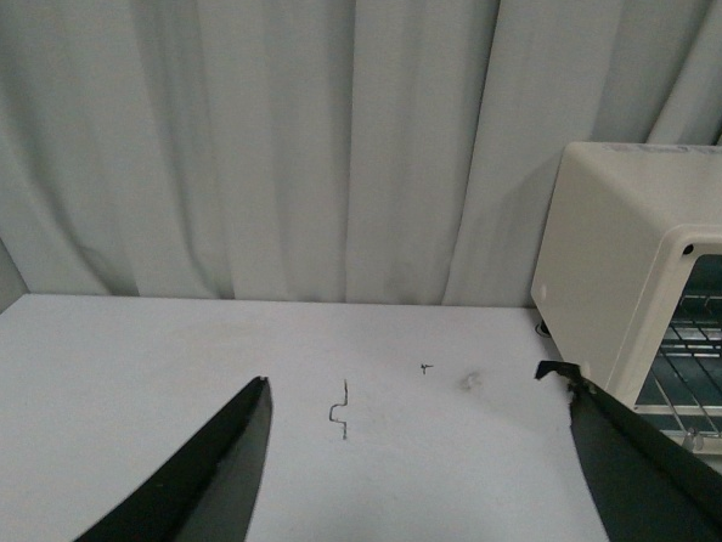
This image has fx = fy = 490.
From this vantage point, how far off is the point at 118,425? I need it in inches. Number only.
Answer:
16.5
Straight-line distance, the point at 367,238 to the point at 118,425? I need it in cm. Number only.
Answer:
29.8
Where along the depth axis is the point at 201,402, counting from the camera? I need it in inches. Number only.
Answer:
17.5
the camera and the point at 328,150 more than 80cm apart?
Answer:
nope
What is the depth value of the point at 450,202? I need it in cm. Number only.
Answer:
50.7
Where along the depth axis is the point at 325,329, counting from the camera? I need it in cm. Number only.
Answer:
53.9
